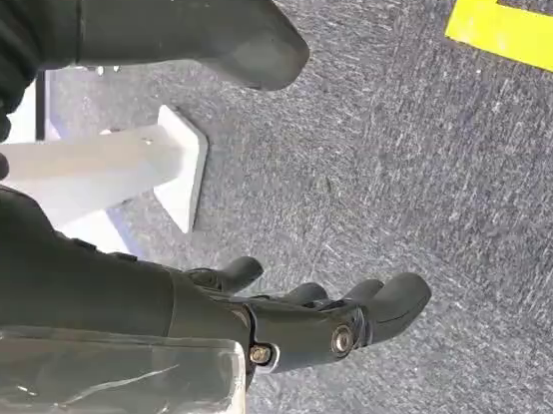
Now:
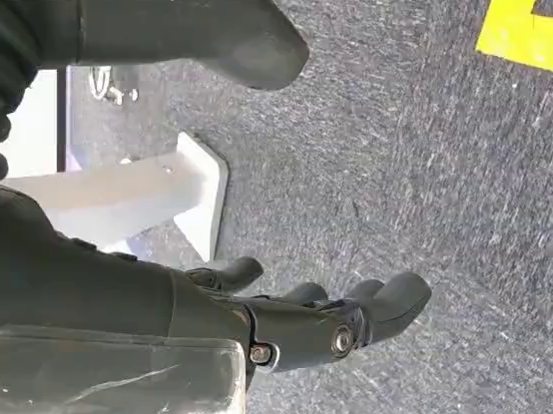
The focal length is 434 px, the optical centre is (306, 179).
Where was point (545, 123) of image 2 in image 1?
[504, 108]
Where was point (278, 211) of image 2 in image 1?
[255, 186]
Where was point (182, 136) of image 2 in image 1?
[163, 109]
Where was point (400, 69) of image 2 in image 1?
[375, 51]
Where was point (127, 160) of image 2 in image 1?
[107, 130]
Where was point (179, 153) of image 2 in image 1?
[159, 125]
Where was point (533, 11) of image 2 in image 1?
[498, 1]
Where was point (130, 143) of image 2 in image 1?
[111, 114]
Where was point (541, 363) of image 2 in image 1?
[489, 330]
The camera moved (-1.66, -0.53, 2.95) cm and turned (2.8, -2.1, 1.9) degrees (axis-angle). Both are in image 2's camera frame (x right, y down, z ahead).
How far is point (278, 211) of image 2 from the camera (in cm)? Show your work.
Same point in image 1: (255, 186)
Lens distortion: small
With the camera's turn undone = (255, 186) rotated by (-2.8, 2.1, -1.9) degrees = (272, 209)
Disparity in x = 272 - 278 = -6 px, too small to triangulate
Depth by eye ~ 94.0 cm
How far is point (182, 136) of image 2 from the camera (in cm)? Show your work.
Same point in image 1: (163, 109)
Lens distortion: small
With the camera's turn undone = (163, 109) rotated by (-2.8, 2.1, -1.9) degrees = (179, 136)
Disparity in x = 179 - 182 = -3 px, too small to triangulate
Depth by eye ~ 120.7 cm
